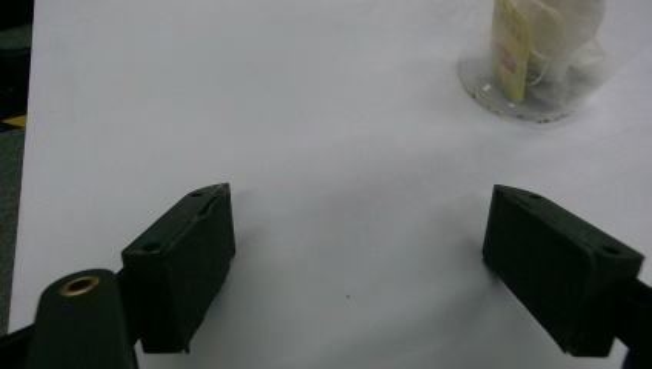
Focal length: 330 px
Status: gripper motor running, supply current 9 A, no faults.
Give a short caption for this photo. An open black gripper is over a white surface with a clear container at the upper right.
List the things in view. black gripper jaws, white surface, clear container with a yellow tag and string inside
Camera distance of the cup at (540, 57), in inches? 4.2 inches.
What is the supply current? 9 A
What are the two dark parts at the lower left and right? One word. gripper
